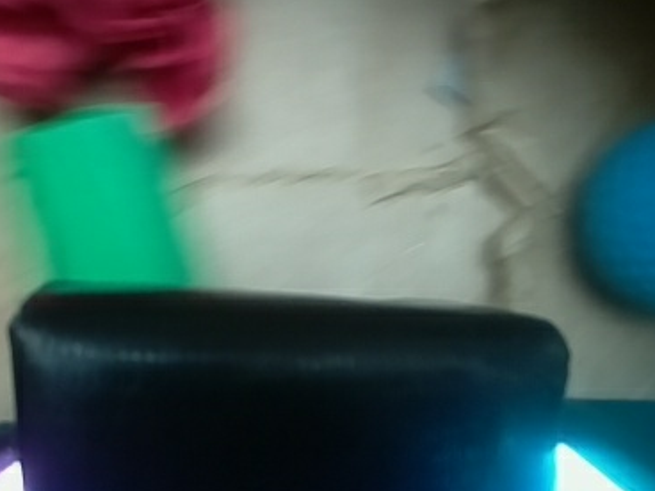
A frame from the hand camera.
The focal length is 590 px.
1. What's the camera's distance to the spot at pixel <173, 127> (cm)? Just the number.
13
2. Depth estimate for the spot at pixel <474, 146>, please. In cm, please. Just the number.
14
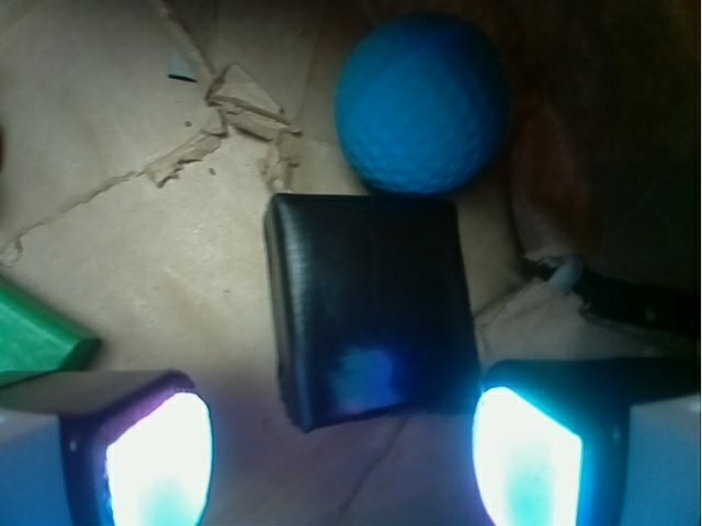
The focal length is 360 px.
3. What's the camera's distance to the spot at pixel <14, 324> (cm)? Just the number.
8
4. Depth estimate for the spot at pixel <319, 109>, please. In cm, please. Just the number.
11
